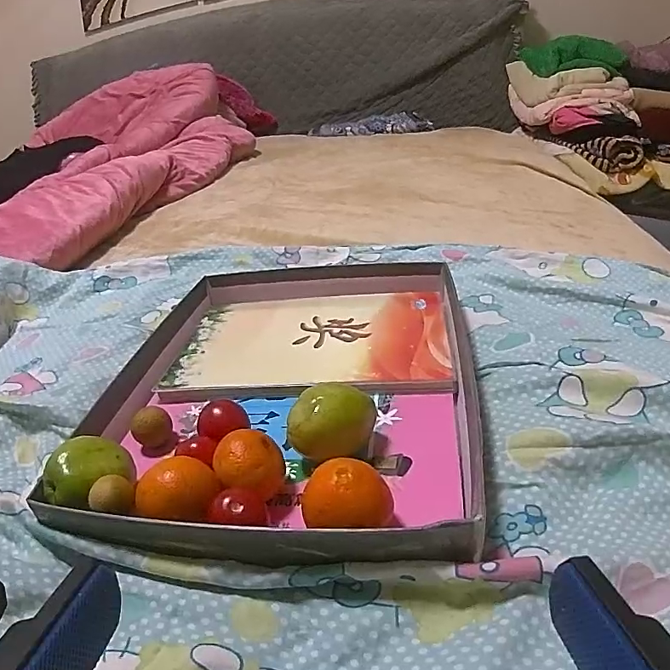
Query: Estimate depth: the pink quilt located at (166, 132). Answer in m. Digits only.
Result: 1.374
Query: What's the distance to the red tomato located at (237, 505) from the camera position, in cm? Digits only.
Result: 22.4
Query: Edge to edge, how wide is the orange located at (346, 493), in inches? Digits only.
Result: 1.5
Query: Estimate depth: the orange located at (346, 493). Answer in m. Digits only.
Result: 0.214
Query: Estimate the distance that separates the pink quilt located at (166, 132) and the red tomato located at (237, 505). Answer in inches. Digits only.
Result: 60.5
